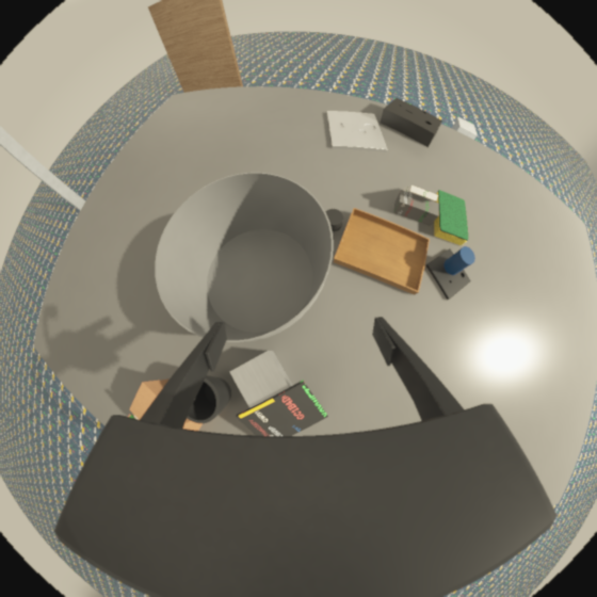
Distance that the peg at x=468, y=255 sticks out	6.0 cm
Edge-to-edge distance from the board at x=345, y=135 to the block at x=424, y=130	1.1 cm
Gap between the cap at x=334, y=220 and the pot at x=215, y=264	5.0 cm
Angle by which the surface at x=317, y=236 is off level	81 deg
